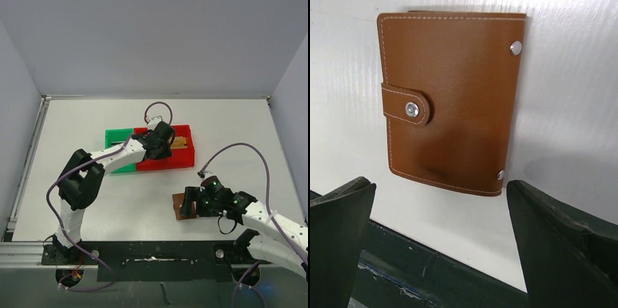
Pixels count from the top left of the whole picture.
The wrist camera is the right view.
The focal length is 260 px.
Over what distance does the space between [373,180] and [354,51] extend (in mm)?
105

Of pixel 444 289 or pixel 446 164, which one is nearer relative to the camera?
pixel 446 164

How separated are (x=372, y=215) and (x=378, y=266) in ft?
0.220

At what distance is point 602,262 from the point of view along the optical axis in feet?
0.210

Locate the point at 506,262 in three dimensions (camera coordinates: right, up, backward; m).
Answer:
(0.034, -0.086, -0.207)

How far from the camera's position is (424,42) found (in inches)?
5.55

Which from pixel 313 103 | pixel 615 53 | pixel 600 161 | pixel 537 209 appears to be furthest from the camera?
pixel 313 103

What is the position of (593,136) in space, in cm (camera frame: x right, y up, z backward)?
(7.2, 1.0, -14.8)

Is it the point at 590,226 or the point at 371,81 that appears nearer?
the point at 590,226

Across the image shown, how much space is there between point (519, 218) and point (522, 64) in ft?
0.273

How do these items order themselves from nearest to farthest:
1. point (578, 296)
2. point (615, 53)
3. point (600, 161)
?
point (578, 296) → point (615, 53) → point (600, 161)

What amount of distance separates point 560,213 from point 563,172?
0.076m

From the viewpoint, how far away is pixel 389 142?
0.578ft

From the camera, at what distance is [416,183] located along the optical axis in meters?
0.205

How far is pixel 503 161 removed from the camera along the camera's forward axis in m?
0.157

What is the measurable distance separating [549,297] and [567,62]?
11.1 centimetres

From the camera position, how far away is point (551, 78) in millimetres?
142

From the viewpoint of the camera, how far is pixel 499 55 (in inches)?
5.12

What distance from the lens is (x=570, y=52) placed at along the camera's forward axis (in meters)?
0.135

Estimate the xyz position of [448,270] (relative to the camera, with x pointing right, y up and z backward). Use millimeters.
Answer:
(-13, -105, -232)

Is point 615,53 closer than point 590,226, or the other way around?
point 590,226

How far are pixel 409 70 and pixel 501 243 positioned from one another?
143mm

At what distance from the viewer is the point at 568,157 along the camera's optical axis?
0.158 m
